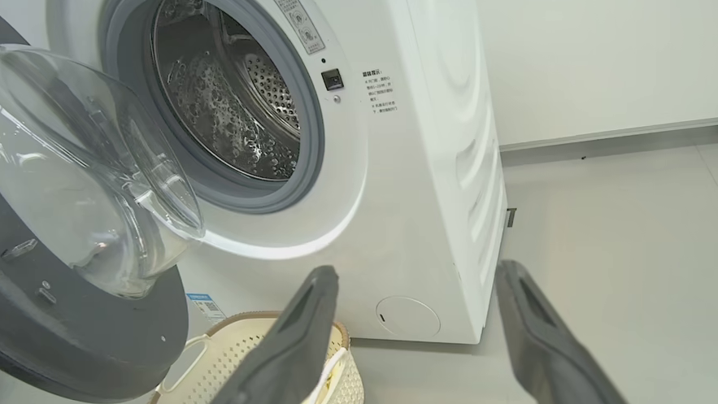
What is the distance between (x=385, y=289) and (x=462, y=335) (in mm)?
155

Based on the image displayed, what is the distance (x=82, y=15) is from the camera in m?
0.611

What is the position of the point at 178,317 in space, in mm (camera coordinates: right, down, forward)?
(-215, 139, 501)

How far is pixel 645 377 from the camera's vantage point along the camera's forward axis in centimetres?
51.9

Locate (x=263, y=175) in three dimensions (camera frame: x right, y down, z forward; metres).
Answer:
(-0.159, -0.043, 0.716)

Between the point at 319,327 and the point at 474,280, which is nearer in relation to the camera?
the point at 319,327

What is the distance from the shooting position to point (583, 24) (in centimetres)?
93.2

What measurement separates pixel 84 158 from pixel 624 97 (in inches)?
43.55

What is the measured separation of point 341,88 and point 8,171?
0.323 metres

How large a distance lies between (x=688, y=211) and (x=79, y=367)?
41.40 inches

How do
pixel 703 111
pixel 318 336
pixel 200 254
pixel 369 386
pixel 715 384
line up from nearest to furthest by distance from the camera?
pixel 318 336 < pixel 715 384 < pixel 369 386 < pixel 200 254 < pixel 703 111

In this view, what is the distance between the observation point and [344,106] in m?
0.523

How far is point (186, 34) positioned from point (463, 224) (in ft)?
1.734

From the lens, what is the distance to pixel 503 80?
3.470 feet

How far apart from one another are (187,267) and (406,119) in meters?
0.560

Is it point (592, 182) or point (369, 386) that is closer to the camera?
point (369, 386)

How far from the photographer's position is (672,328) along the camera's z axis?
0.569m

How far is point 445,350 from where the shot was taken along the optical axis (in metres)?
0.699

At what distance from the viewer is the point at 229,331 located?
0.745 meters

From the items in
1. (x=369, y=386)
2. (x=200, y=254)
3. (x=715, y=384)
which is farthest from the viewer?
(x=200, y=254)

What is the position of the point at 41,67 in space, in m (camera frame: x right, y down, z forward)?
(-0.317, -0.133, 0.463)

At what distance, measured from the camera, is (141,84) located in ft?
2.195

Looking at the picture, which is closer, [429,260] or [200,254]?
[429,260]
